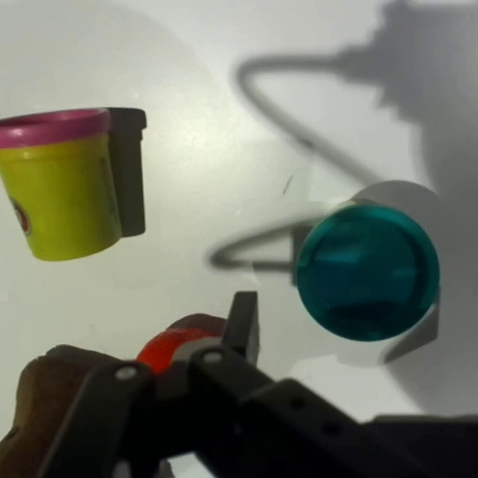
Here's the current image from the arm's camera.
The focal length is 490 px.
Q: What's the actual width across the teal lid? A rough figure will do.
A: 5cm
Q: So how far away from us is the teal lid in this picture? A rough figure will do.
A: 18cm
